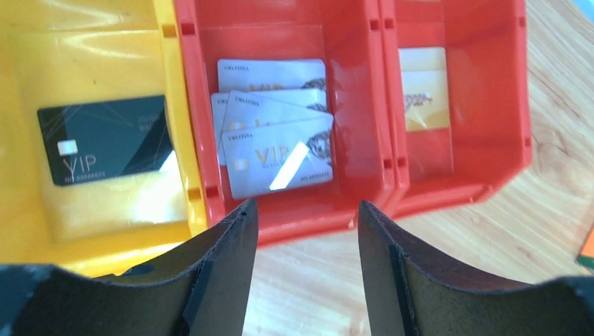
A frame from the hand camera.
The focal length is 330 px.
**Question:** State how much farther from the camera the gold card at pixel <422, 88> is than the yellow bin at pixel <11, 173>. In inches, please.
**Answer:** approximately 3.5 inches

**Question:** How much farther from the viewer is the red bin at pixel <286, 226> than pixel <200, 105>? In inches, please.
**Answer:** approximately 2.1 inches

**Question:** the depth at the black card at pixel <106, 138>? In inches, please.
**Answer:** approximately 9.4 inches

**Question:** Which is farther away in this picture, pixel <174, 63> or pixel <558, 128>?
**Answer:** pixel <558, 128>

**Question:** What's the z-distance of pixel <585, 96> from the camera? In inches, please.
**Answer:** approximately 14.1 inches

